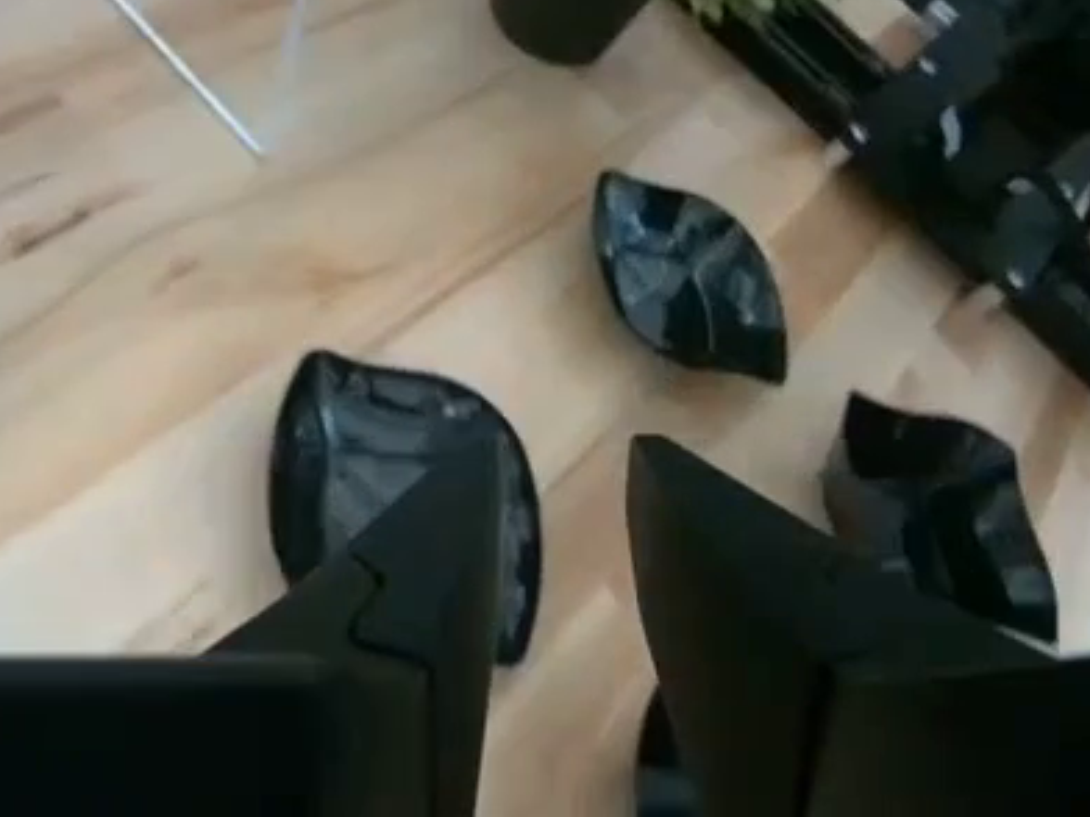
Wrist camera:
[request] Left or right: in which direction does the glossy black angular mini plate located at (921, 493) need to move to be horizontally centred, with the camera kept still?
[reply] left
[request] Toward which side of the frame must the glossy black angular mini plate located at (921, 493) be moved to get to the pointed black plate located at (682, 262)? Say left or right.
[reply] left
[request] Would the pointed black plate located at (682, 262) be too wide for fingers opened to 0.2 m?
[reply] nope
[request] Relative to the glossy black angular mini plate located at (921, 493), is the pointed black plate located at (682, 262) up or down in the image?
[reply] up
